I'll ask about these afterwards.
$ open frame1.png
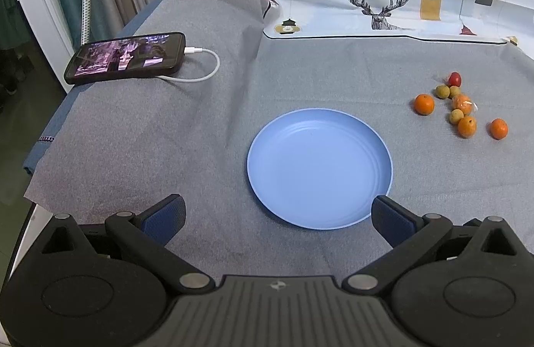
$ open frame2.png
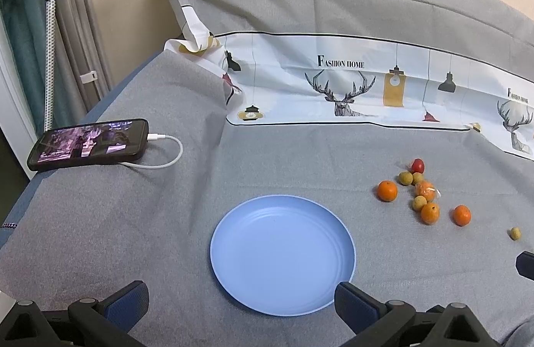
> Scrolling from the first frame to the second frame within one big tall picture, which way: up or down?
up
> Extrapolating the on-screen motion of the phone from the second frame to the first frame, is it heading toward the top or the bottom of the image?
the top
